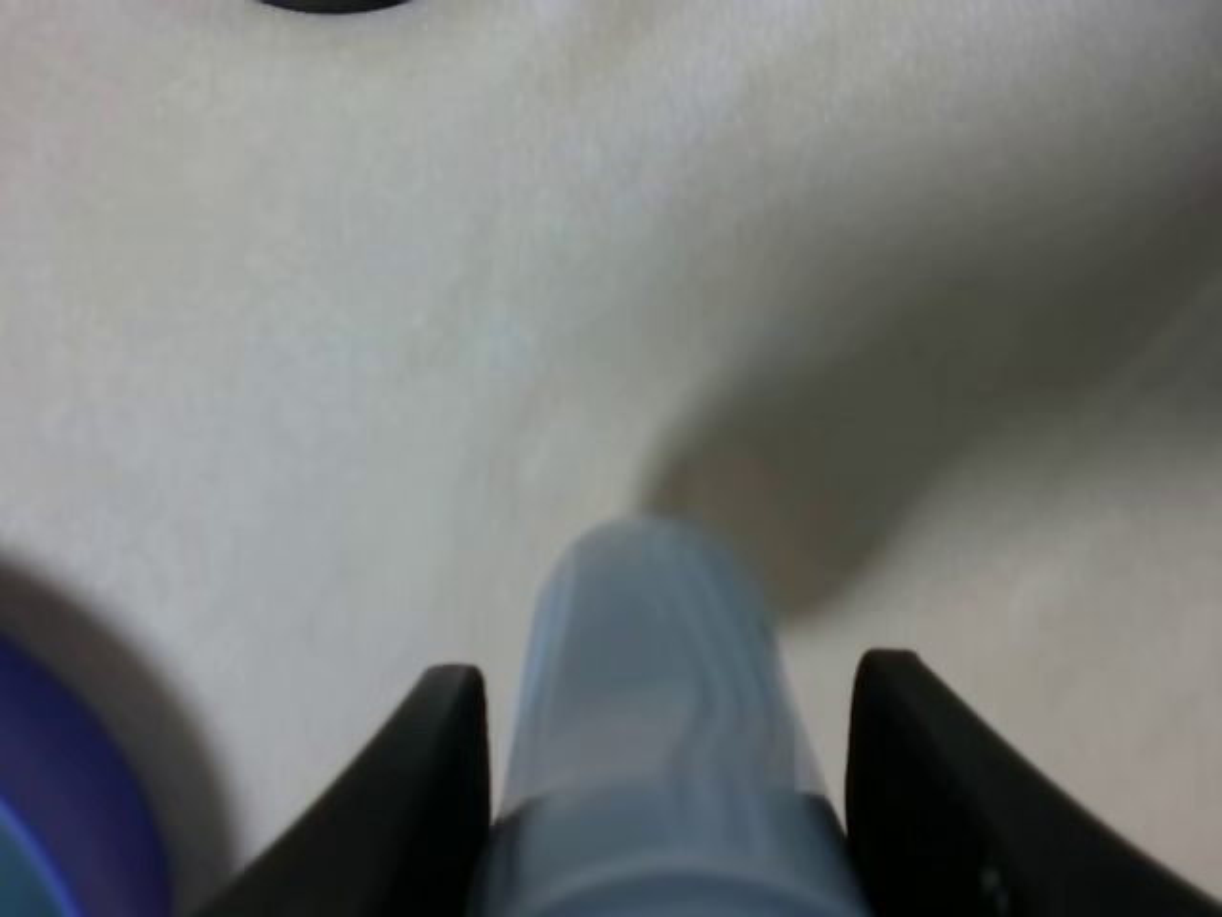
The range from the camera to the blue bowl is 22.2 cm.
